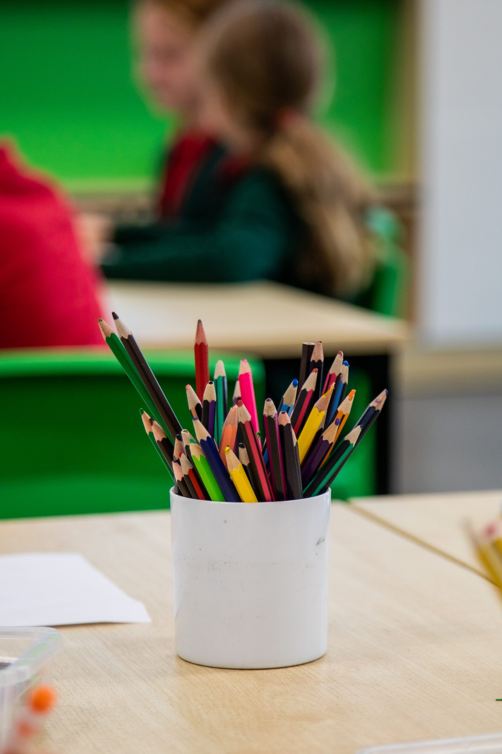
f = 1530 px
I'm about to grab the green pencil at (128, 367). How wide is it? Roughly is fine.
7 millimetres.
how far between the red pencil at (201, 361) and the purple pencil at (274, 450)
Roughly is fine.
89 millimetres.
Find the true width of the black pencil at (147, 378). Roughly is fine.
7 millimetres.
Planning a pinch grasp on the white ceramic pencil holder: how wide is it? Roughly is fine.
93 millimetres.
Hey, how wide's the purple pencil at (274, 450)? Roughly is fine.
8 millimetres.
